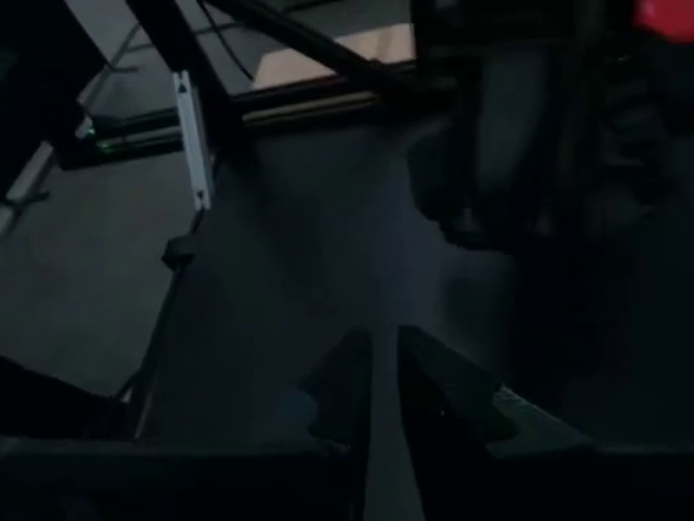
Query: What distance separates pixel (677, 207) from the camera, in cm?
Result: 37.5 cm
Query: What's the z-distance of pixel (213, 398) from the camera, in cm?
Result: 39.5 cm
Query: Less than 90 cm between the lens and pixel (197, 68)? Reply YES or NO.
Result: YES
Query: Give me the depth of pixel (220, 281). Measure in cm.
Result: 46.6 cm
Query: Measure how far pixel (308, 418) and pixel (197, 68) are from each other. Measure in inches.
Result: 20.9 in
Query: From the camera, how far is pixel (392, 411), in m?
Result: 0.347 m
